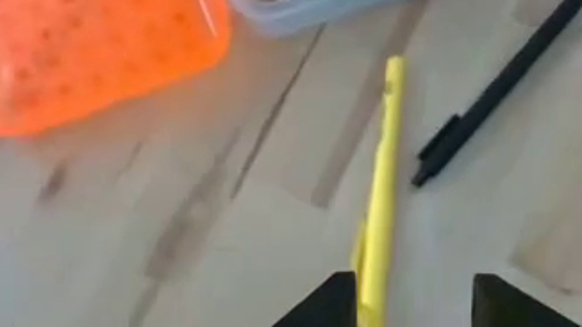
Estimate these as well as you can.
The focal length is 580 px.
Suppose the black pen located at (500, 84) was accidentally set down in the yellow pen located at (379, 201)'s spot. To return it, should it go right or left in this view?
Answer:
right
Viewing this photo upside down, on which side of the black pen located at (500, 84) does the yellow pen located at (379, 201) appear: left or right?
Answer:
right
In pixel coordinates with the origin at the top-left and y increasing downward, which has the larger y value: the black pen located at (500, 84) or the yellow pen located at (379, 201)?
Answer:
the yellow pen
